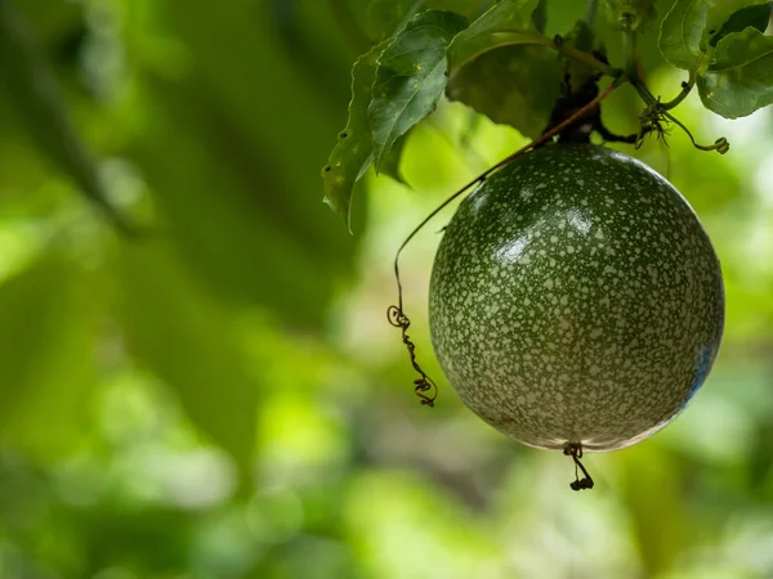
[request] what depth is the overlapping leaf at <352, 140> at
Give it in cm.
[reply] 29.1
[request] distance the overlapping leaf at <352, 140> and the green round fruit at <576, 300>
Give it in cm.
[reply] 5.7
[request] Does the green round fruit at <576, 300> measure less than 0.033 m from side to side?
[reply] No
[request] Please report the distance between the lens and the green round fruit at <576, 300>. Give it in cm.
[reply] 29.9
